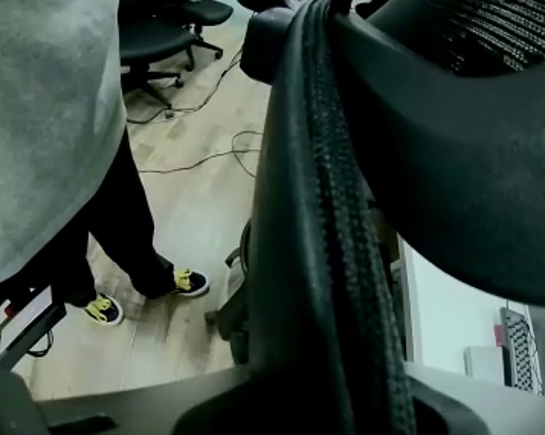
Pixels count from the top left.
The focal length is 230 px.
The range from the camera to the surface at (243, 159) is 1.39 m.
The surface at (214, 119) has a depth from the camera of 1.48 m.
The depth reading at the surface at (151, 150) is 1.24 m.
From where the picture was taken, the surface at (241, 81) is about 1.79 m away.
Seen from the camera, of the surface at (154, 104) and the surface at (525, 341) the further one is the surface at (154, 104).
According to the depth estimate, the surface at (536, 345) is 0.35 m from the camera.
